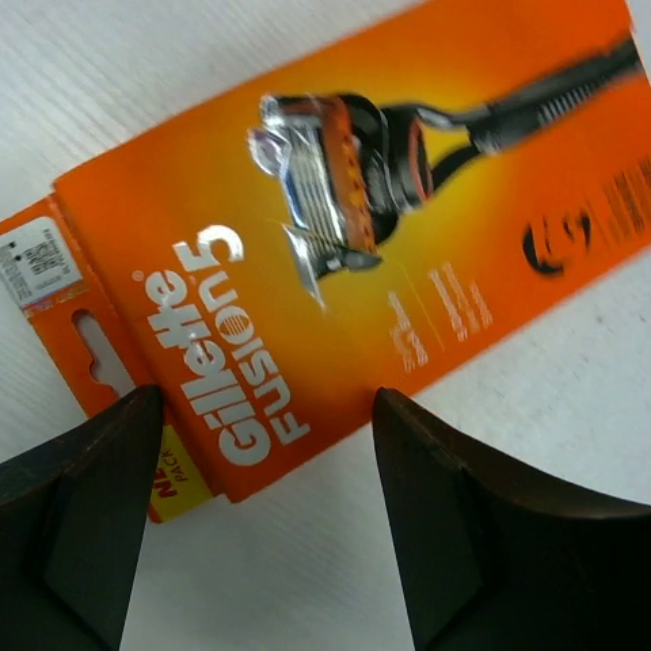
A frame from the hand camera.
From the end effector fingertips to the orange razor pack at x=353, y=244 it is 0.048 meters.
